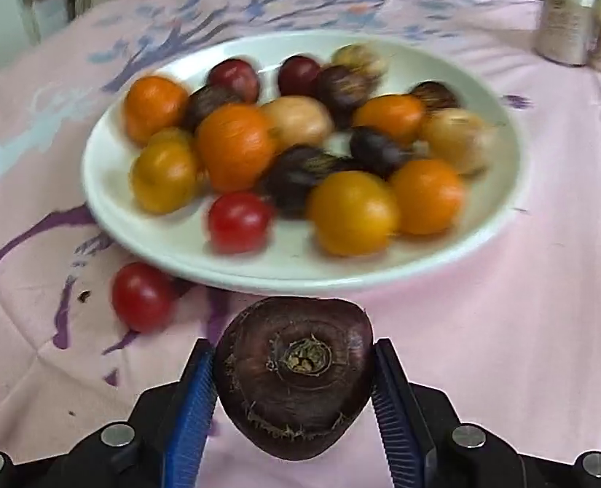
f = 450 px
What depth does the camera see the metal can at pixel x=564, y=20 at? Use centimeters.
Approximately 36.2 cm.
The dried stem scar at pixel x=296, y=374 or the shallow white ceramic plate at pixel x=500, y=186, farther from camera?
The shallow white ceramic plate.
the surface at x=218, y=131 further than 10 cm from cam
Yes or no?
Yes.
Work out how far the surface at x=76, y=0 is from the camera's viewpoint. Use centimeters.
Approximately 127.0 cm.
